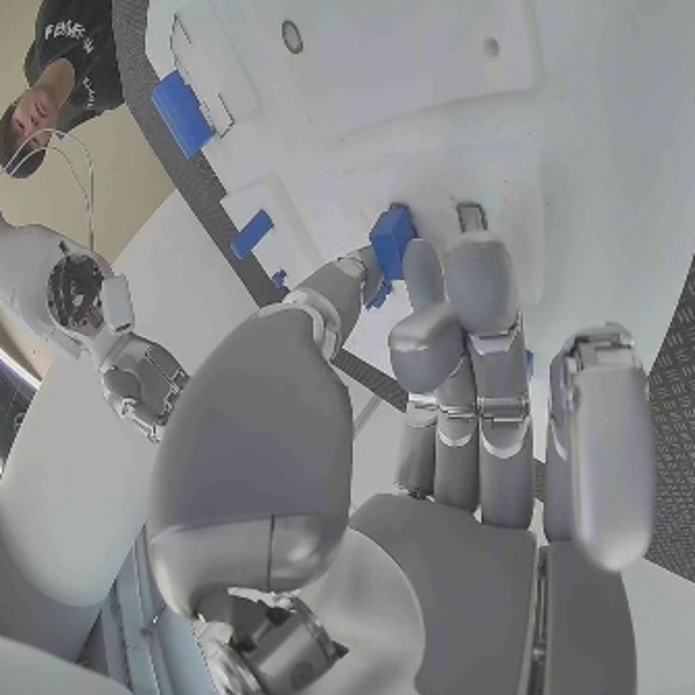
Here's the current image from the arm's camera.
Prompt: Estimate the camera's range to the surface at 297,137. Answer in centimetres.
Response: 14.5 centimetres

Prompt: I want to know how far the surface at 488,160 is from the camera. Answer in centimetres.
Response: 7.6 centimetres

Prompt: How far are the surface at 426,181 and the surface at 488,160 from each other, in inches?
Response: 1.1 inches

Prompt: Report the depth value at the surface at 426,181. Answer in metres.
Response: 0.099 metres

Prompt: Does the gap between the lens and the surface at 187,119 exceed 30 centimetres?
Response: nope

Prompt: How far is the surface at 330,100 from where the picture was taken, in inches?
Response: 4.0 inches

